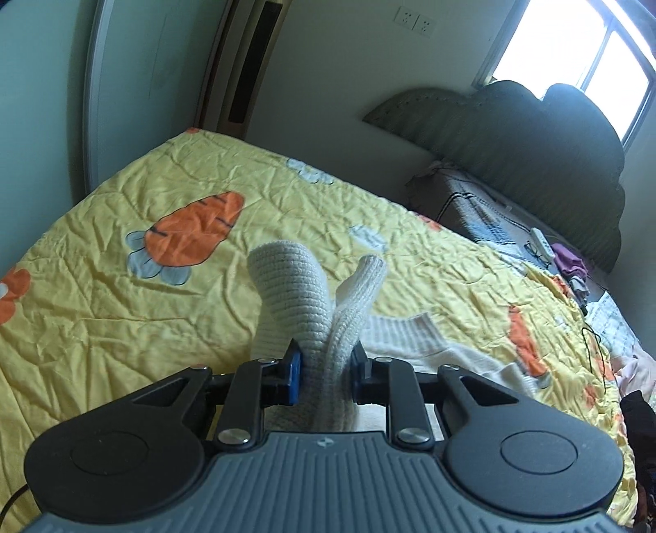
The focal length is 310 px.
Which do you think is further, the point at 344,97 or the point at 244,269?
the point at 344,97

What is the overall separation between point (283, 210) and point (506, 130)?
132.2cm

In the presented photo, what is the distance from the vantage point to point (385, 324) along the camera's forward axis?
15.24 inches

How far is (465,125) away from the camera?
1218mm

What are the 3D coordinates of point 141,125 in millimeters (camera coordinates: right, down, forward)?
(-628, -504, 825)

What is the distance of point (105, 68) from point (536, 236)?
5.413ft

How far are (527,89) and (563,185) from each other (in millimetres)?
621

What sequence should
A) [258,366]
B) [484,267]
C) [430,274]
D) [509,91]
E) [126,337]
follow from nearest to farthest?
[258,366] → [126,337] → [430,274] → [484,267] → [509,91]

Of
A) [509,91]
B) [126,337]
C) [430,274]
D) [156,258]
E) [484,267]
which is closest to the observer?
[126,337]

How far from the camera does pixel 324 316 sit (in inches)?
5.25

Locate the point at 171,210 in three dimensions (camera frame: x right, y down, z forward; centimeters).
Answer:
(-21.5, -8.7, 38.8)

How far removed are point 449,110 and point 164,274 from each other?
1.372m

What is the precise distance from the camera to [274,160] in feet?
2.009

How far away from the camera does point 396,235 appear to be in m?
0.577

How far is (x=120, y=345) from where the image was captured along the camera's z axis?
0.236 meters

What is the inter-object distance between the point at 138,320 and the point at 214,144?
0.442m

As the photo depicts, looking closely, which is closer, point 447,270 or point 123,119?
point 447,270

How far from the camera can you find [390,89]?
1.168 meters

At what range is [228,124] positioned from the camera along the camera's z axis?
1.128 metres

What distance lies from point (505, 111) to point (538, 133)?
23.1cm

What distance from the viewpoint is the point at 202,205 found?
0.422m

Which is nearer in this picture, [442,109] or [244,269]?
[244,269]

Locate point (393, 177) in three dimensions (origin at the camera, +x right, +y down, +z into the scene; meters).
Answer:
(0.340, -0.471, 1.443)
